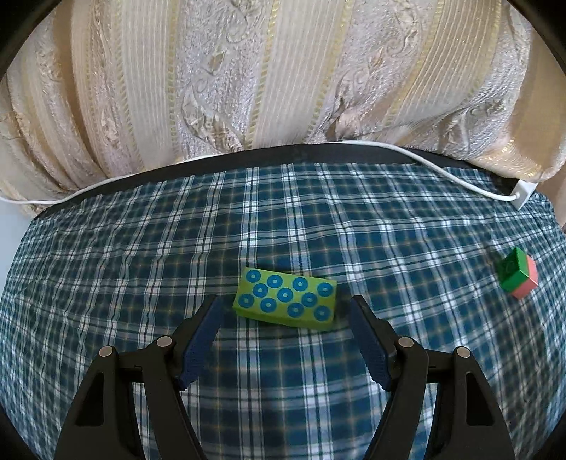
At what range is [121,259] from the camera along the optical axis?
16.6cm

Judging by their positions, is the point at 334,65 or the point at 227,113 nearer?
the point at 334,65

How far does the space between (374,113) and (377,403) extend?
11.08 inches

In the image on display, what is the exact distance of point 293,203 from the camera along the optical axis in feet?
0.65

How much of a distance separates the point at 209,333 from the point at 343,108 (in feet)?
0.83

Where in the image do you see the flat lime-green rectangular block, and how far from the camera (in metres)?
[284,299], 0.127 metres

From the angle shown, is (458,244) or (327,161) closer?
(458,244)

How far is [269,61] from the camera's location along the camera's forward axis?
16.9 centimetres

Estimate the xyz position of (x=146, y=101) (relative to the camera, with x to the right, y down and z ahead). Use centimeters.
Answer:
(-15.7, -15.8, 17.6)

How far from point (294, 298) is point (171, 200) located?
0.17m

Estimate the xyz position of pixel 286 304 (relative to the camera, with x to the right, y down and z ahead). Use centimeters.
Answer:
(0.2, 3.9, 12.5)

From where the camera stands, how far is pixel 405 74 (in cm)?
16.2

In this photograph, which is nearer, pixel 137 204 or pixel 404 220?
pixel 404 220

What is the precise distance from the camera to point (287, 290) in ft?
0.43

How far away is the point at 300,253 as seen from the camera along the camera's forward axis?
16.3 centimetres

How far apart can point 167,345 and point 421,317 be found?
0.15m

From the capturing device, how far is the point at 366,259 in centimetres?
15.7

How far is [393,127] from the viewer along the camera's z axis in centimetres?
23.3
